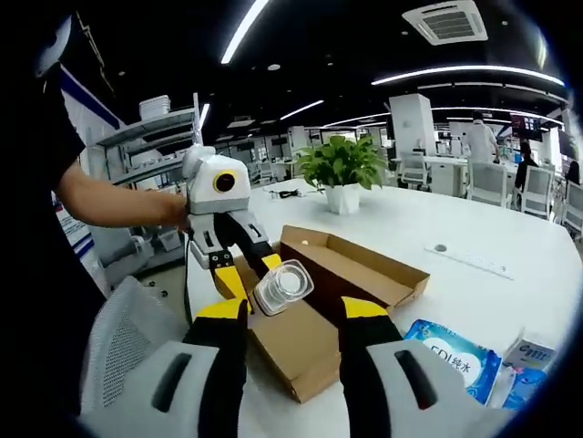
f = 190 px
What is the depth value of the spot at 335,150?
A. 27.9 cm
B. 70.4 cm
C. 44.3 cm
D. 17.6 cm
B.
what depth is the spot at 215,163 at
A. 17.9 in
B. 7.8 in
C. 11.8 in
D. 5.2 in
B.
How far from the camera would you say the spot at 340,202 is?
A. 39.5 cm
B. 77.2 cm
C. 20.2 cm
B.
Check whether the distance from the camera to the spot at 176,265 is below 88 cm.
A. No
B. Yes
A.
